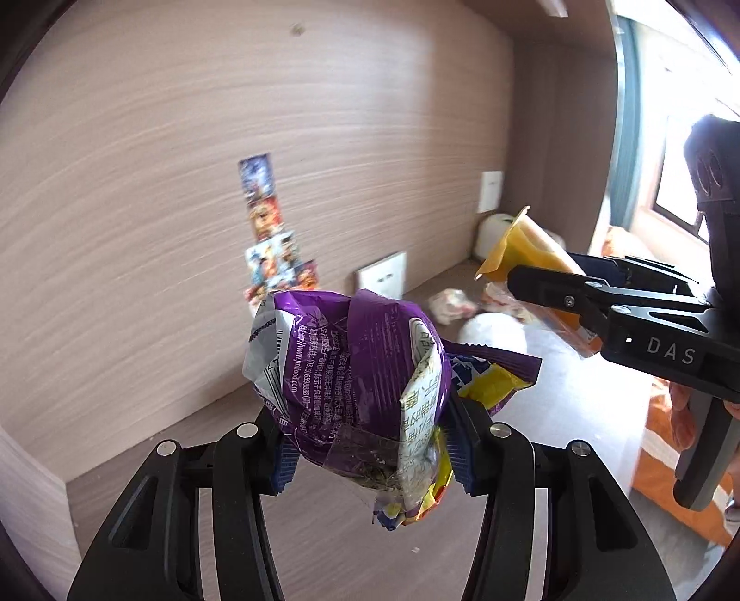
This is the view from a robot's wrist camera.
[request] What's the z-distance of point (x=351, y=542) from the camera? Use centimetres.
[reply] about 18.2 cm
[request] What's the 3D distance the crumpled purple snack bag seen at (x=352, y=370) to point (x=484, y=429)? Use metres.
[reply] about 0.043 m
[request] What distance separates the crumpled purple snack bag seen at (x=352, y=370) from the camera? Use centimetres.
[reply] about 7.1 cm
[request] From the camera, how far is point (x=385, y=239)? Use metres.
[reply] about 0.368 m
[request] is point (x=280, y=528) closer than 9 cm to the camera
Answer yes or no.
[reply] no
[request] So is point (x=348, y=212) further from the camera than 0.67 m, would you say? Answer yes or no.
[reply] no
